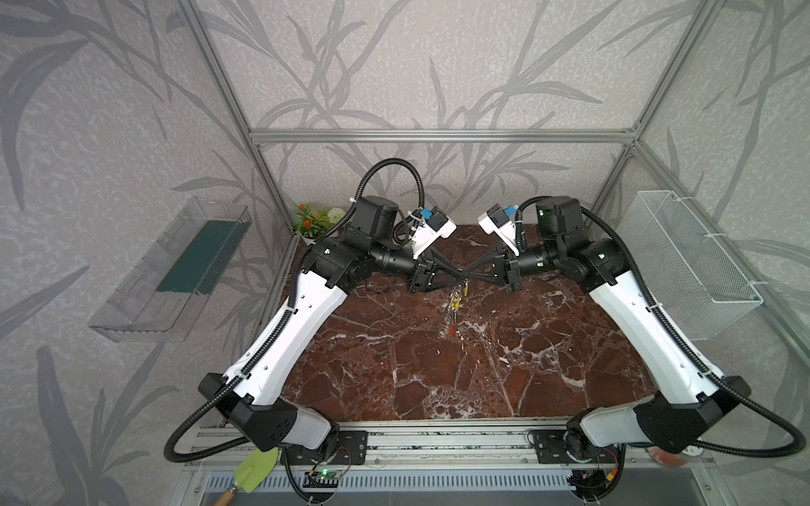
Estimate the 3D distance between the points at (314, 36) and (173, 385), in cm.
89.5
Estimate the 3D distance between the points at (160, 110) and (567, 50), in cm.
97.4
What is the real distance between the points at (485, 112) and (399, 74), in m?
0.271
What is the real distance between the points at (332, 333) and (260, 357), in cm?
55.4
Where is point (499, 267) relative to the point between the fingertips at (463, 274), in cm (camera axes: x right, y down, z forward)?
6.4, -1.4, -2.6
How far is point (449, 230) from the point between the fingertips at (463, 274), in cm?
10.4
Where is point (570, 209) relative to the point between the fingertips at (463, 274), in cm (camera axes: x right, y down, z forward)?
15.9, -10.9, -9.5
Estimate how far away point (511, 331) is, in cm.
95.4
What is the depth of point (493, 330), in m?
0.951
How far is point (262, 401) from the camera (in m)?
0.398
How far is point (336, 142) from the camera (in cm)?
100.2
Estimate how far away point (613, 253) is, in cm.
47.3
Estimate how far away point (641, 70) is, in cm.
84.0
